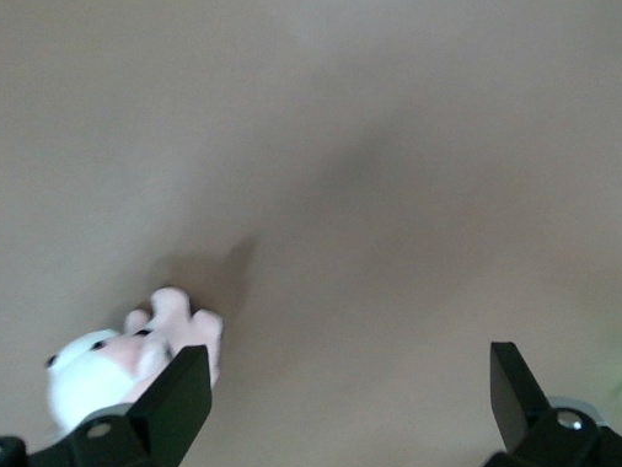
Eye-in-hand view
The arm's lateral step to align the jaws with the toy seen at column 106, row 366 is 255 mm to the left.
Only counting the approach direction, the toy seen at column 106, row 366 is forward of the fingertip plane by 281 mm.
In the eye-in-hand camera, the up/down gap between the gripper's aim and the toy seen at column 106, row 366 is 158 mm down.
